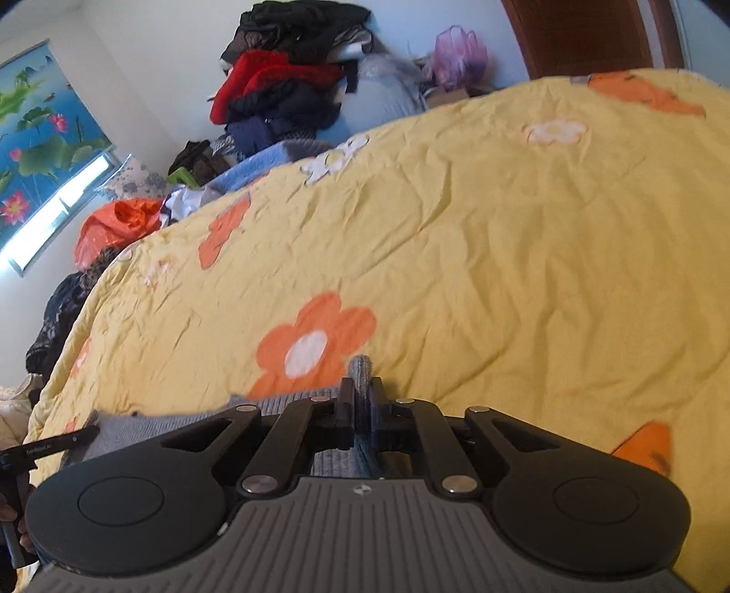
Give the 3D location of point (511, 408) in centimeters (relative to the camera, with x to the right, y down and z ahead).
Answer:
(6.4, 4.4, 13.1)

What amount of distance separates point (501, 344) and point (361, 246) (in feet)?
0.488

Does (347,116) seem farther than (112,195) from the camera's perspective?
No

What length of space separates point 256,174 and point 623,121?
664 millimetres

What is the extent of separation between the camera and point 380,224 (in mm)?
277

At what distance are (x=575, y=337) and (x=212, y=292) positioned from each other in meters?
0.344

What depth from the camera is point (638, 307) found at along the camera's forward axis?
0.123 metres

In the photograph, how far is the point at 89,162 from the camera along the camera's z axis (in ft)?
5.593

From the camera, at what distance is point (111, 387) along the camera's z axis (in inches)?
13.37

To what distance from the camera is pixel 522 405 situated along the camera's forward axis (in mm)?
129

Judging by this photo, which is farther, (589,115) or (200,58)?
(200,58)

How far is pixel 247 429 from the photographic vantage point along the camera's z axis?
0.254 feet

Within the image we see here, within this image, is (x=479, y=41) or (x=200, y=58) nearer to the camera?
(x=479, y=41)

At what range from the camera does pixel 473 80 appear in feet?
4.586

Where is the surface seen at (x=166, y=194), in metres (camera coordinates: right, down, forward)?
(-1.319, -0.750, 1.948)

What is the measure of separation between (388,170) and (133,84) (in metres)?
3.040

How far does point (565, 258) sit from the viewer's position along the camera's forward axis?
0.538 ft
